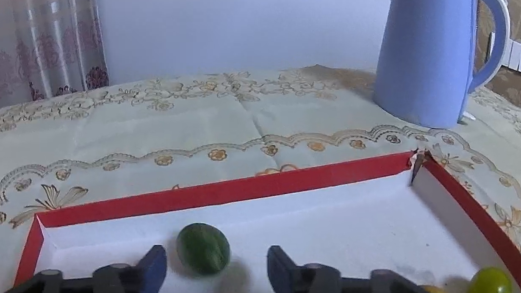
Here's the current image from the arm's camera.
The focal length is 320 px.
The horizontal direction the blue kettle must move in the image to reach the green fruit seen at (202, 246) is left.
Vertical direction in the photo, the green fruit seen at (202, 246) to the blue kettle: up.
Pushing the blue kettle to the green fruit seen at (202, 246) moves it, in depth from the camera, closer
